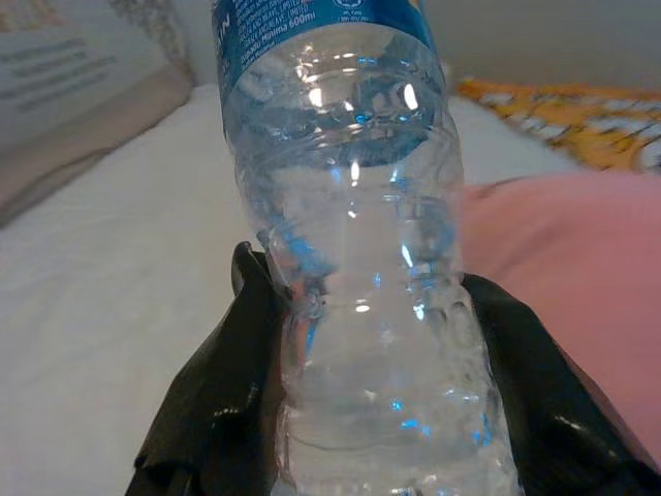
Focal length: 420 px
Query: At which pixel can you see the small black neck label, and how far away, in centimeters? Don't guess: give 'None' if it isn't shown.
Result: None
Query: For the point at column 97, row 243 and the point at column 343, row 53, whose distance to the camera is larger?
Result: the point at column 97, row 243
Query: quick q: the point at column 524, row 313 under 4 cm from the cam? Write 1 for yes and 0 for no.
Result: 0
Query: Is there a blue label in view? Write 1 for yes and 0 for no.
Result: 1
